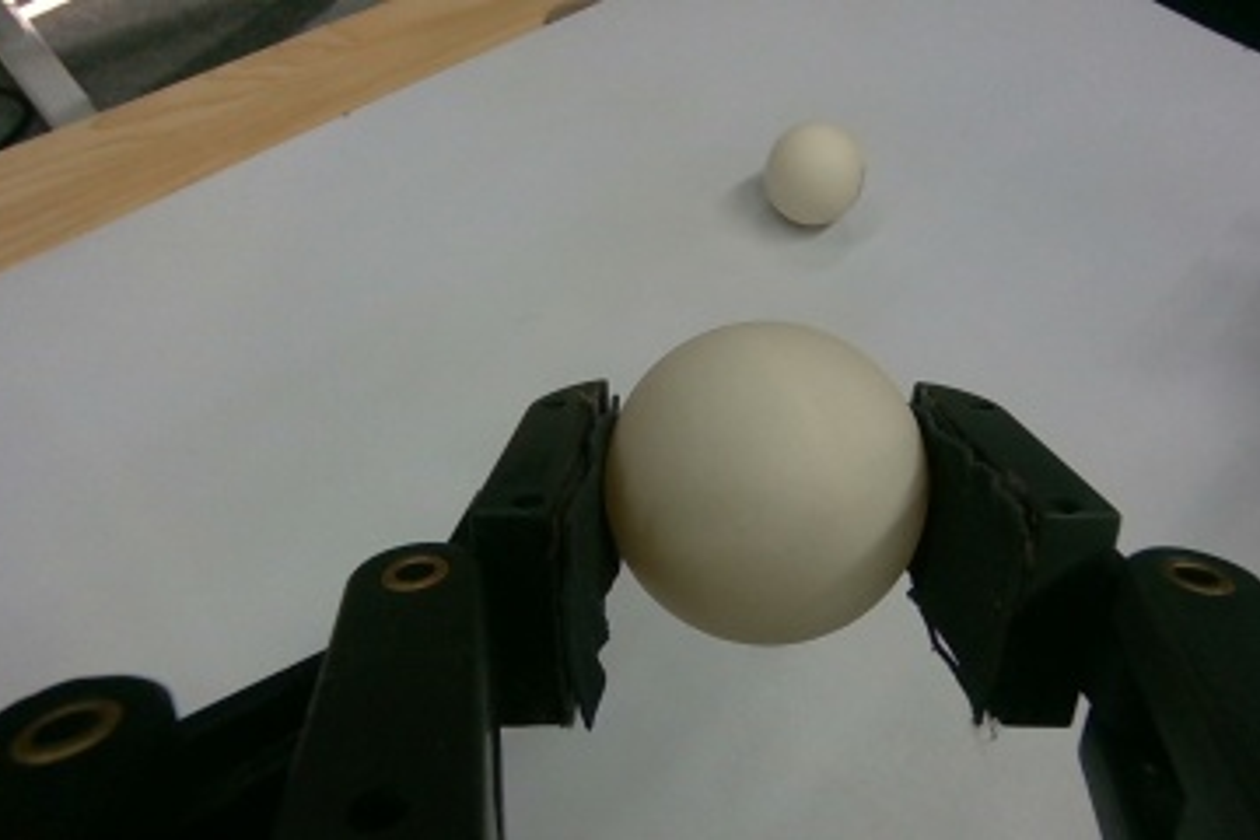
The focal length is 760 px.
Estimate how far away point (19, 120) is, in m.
1.20
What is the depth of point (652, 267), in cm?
30.1
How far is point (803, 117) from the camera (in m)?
0.36
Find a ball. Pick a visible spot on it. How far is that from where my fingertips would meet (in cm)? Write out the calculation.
Where the fingertips would meet: pixel (754, 471), depth ≈ 11.4 cm
Ball: pixel (817, 162), depth ≈ 29.2 cm
Forward = object depth − fingertip depth = 29.2 − 11.4 = 17.8 cm
Right of the fingertips ≈ 3.9 cm
Down from the fingertips ≈ -10.7 cm
Distance = √(forward² + right² + down²) = √(17.8² + 3.9² + (-10.7)²) = 21.1 cm
